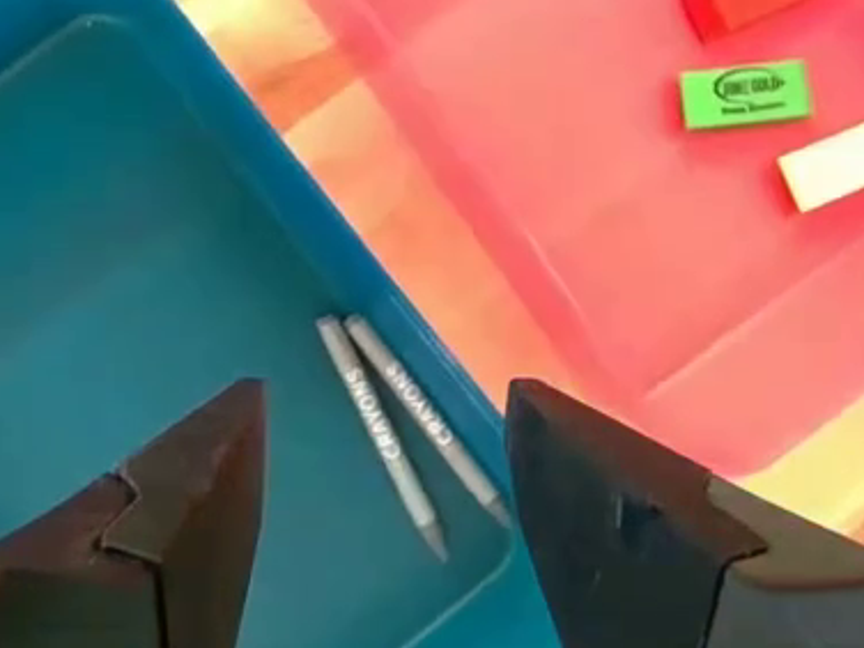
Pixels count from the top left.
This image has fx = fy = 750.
For the longest reach from an image edge to the yellow eraser, should the arm enter from the right or left edge?
left

Which side of the yellow eraser do I nudge, right or left, so it ends up closer to the middle of the image?
right

